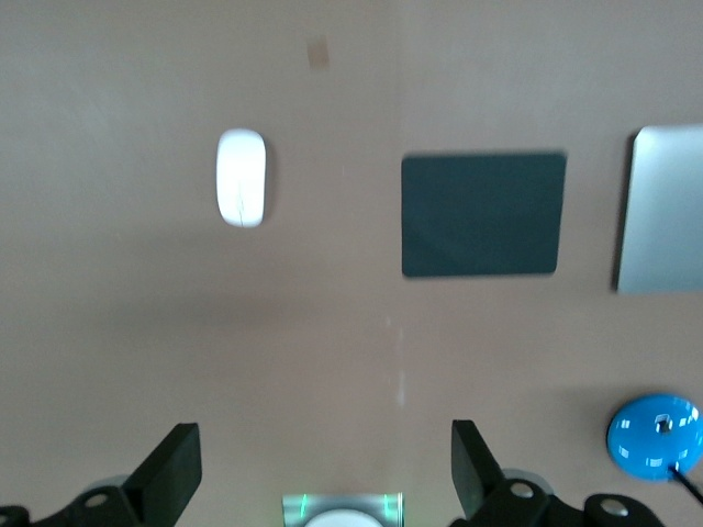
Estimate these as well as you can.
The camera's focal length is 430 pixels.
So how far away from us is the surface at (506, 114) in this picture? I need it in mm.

511 millimetres

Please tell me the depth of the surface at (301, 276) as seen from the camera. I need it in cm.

57.3 centimetres

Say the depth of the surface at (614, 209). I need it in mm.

544 millimetres

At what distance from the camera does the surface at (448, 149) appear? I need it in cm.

52.4 centimetres

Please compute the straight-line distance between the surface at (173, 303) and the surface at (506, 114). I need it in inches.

19.6 inches

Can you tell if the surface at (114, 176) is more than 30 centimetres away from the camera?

yep

